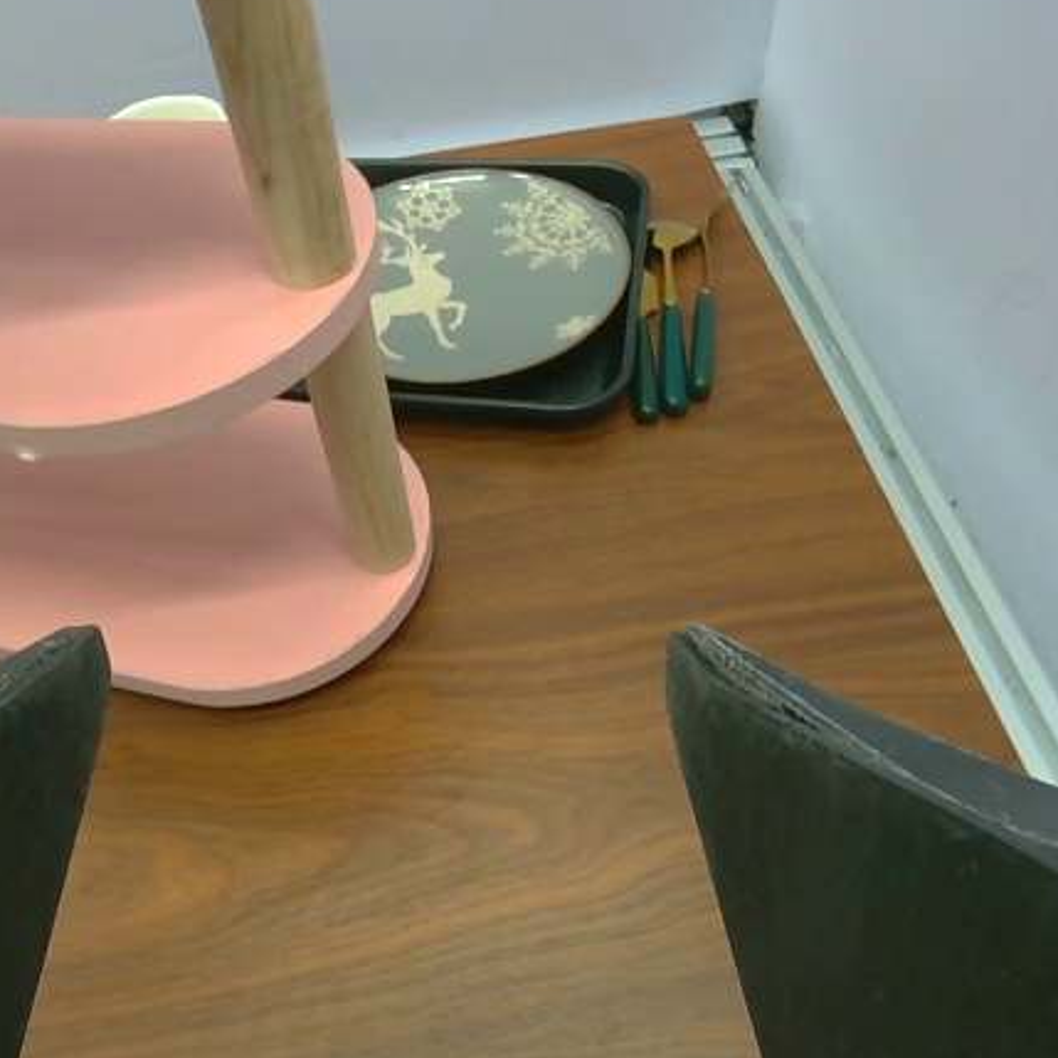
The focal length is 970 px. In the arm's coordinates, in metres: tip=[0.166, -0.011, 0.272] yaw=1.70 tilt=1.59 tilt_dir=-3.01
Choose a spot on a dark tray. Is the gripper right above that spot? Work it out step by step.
Dark tray: pixel (563, 390)
Spot straight below the gripper: (497, 1047)
Error right in the image ≈ 0.058 m
Error up in the image ≈ 0.324 m
Image right, in the arm's axes = (cos(yaw), sin(yaw)) = (cos(1.70), sin(1.70)) = (-0.129, 0.992)
Image up, in the arm's axes = (-sin(yaw), cos(yaw)) = (-0.992, -0.129)
Move = error right × image right + error up × image up = 0.058 × (-0.129, 0.992) + 0.324 × (-0.992, -0.129) = (-0.329, 0.016) m
New position = tip + move = (0.166, -0.011) + (-0.329, 0.016) = (-0.163, 0.005) m
Distance to move = √((-0.329)² + 0.016²) = 0.329 m
Lined up (within 0.02 m)? 0.329 ≥ 0.02, so no
